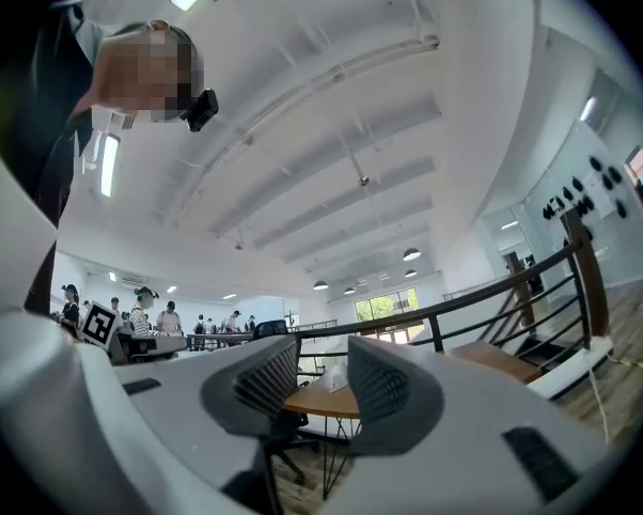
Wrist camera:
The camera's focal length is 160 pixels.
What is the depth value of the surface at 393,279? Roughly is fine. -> 239 inches.
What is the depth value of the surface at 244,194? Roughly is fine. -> 123 inches.
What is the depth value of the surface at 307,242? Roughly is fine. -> 220 inches.
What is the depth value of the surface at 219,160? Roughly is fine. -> 78 inches.
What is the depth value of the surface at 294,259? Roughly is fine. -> 244 inches.
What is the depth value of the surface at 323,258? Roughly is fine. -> 252 inches.
